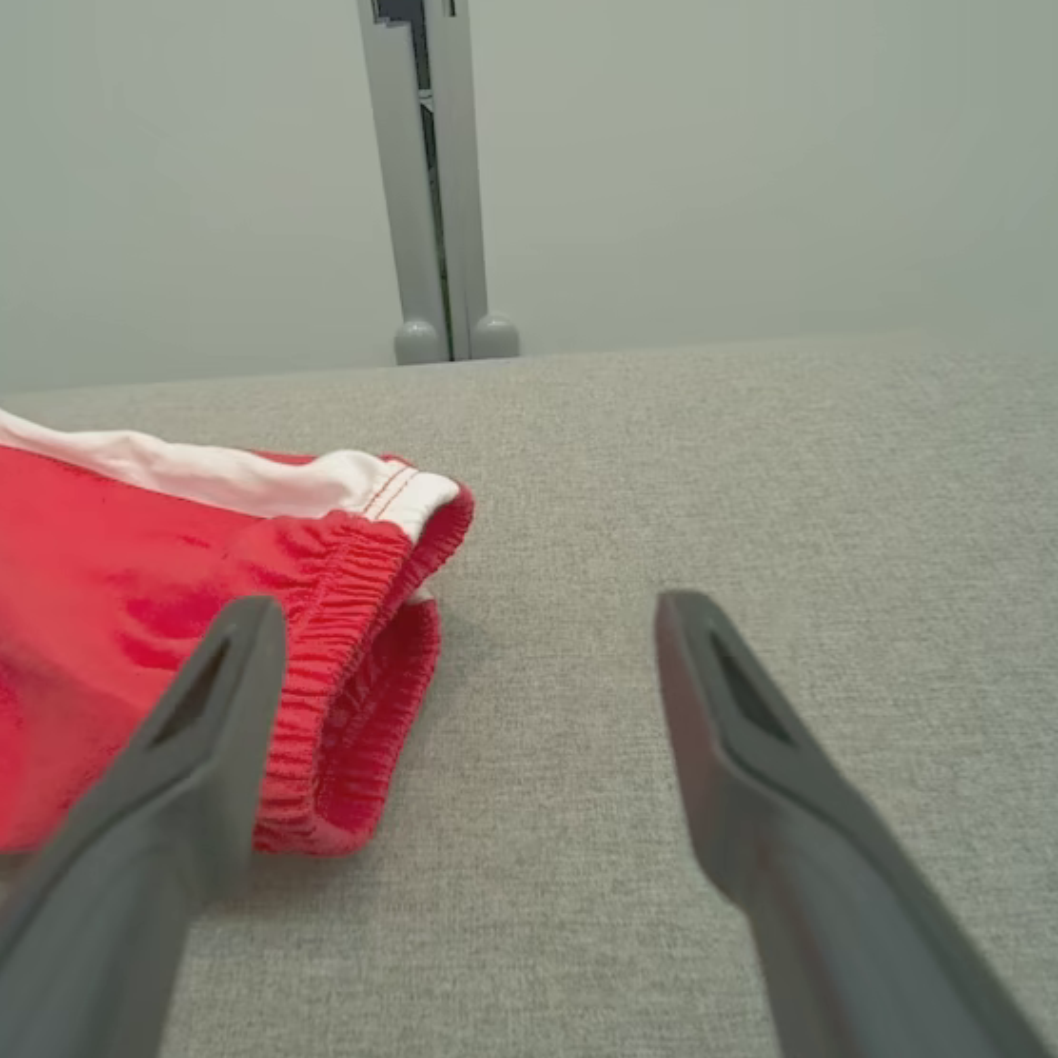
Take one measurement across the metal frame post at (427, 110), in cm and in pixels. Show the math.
Real size ≈ 7.8 cm
Opposite edges: (374, 117), (474, 105)
Size in pixels = √((474 − 374)² + (117 − 105)²) = 101 px
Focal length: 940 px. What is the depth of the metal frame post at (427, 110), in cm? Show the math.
Depth = focal length × real size ÷ size in pixels = 940 × 7.8 ÷ 101 = 72.6 cm
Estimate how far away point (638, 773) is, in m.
0.237
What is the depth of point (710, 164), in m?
0.718
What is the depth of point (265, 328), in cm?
82.7
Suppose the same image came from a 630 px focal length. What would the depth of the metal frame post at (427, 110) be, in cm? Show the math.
Depth = focal length × real size ÷ size in pixels = 630 × 7.8 ÷ 101 = 48.7 cm
